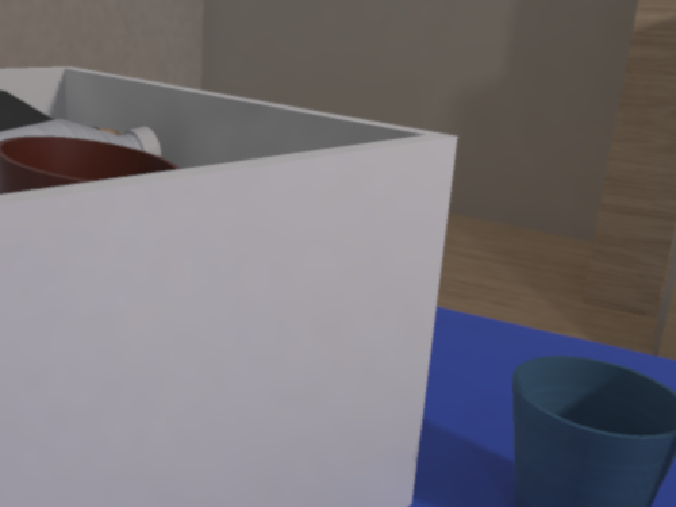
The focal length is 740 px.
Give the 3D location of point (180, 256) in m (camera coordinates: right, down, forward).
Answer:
(-0.058, 0.001, 0.269)

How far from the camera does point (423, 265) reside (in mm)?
394

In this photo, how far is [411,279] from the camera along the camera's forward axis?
1.277ft

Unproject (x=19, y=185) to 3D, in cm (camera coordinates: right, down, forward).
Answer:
(-14.1, -3.0, 31.3)

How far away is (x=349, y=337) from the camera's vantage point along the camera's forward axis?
1.189 ft

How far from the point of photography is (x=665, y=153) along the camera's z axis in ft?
8.350

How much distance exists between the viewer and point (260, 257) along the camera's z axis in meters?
0.301

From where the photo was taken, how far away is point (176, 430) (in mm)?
292

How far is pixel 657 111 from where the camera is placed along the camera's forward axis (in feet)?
8.268

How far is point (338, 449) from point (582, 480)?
0.127m

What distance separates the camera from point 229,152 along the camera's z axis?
0.489 meters

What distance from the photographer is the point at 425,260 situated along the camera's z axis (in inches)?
15.50

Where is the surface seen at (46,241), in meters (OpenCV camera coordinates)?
(-0.092, -0.004, 0.226)
